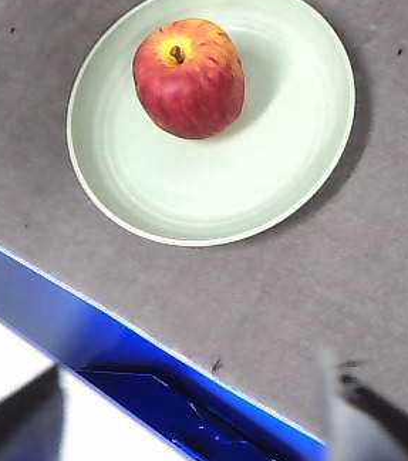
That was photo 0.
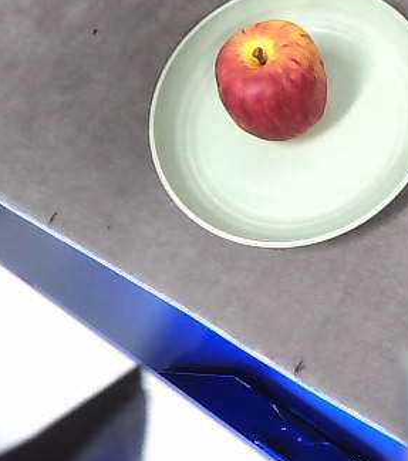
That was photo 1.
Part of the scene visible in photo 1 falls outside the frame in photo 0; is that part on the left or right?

Left

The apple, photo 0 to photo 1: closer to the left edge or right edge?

Right edge

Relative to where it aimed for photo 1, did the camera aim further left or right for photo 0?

Right

